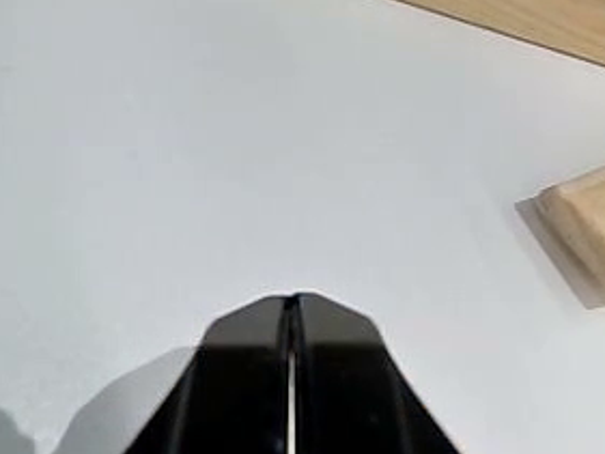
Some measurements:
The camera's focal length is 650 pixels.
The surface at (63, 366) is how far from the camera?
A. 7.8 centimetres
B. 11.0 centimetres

B. 11.0 centimetres

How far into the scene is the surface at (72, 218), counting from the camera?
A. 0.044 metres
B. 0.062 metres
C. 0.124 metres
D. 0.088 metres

C. 0.124 metres

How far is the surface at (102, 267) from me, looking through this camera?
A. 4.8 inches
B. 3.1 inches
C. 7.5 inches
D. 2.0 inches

A. 4.8 inches

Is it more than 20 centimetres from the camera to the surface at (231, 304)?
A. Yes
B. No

B. No

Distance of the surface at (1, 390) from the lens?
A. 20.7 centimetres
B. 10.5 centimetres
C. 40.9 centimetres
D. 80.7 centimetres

B. 10.5 centimetres

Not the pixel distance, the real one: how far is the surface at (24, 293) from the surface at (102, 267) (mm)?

14 millimetres

